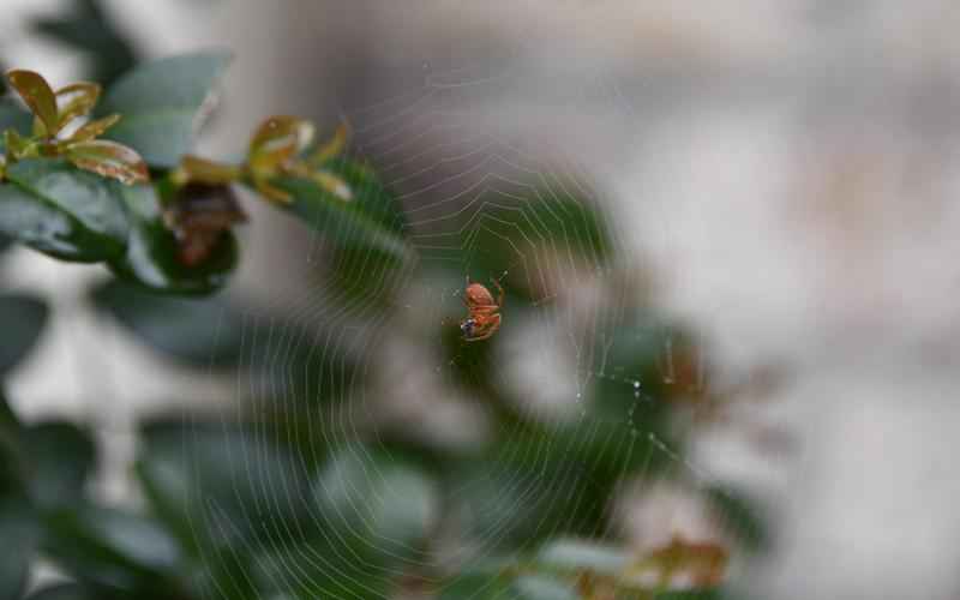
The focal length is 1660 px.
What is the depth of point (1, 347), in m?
0.206
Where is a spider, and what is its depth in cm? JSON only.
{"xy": [480, 311], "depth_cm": 20.1}
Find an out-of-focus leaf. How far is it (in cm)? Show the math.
Pixel: (220, 484)
Edges: (139, 455), (304, 513)
Span in pixels = √((304 − 139)² + (513 − 455)²) = 175 px
Physical span ≈ 2.2 cm
Distance from the camera = focal length × physical span / span in pixels = 1660 × 2.2 / 175 = 20.9 cm
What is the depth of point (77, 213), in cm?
15.6
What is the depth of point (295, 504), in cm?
21.2
